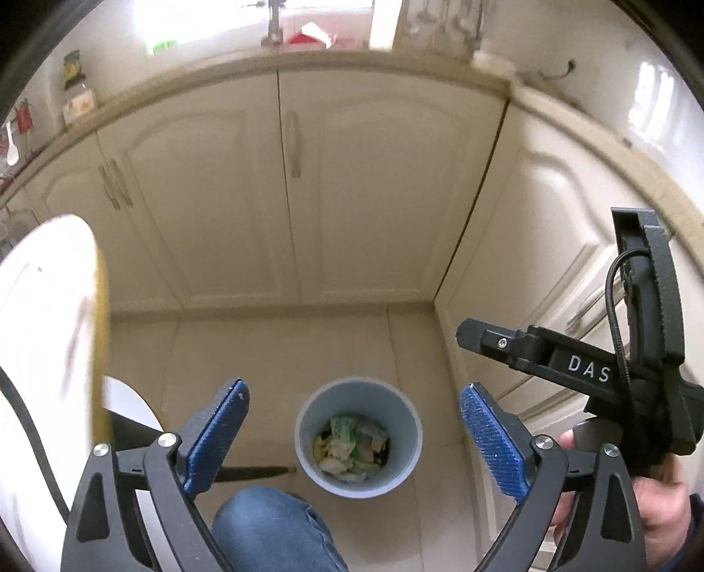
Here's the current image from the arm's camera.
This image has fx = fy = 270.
### The blue bin at (359,440) and the pale floor at (273,352): which of them is farther from the lens?
The pale floor

### Measure how far the blue bin at (359,440) and the pale floor at (273,352) are from each other. Use millimeters.
384 millimetres

### For my depth test, please say which of point (464,527) and point (359,119) is the farther object.
Point (464,527)

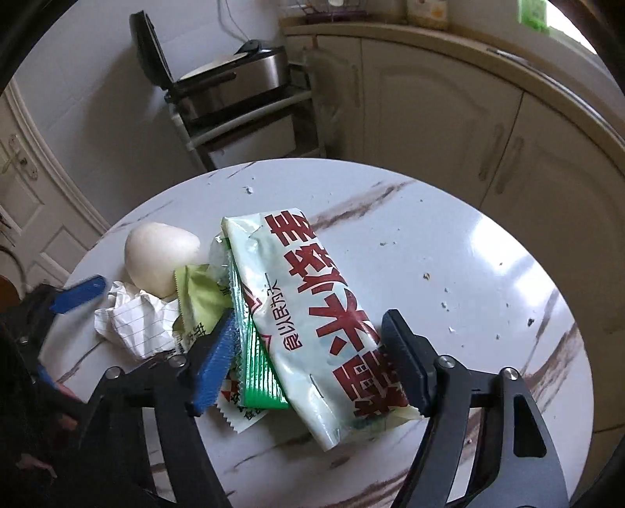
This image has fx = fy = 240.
### The green wrappers at (256,364) and the round marble table at (449,235): which of them is farther from the lens?
The round marble table

### Measure how far point (454,208) and point (313,283) are from each other. Use millimeters.
116 millimetres

### For my depth test, please say which of point (278,202) and point (458,354) is the farther object.
Point (278,202)

